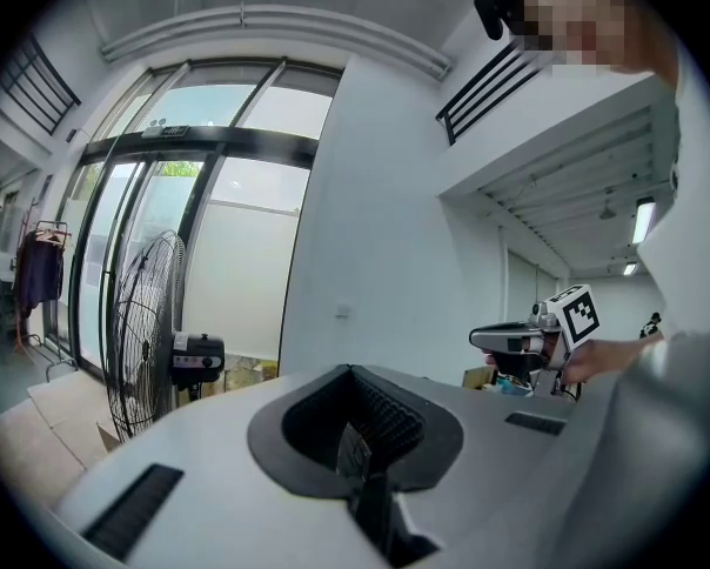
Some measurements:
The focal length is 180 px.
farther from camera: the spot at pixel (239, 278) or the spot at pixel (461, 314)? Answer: The spot at pixel (461, 314)
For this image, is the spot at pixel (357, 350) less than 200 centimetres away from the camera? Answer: Yep
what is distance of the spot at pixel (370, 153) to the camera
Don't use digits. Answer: One hundred twenty-six centimetres
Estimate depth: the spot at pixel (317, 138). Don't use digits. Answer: One hundred thirty-eight centimetres
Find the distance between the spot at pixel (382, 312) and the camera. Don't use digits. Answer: One hundred twenty-three centimetres
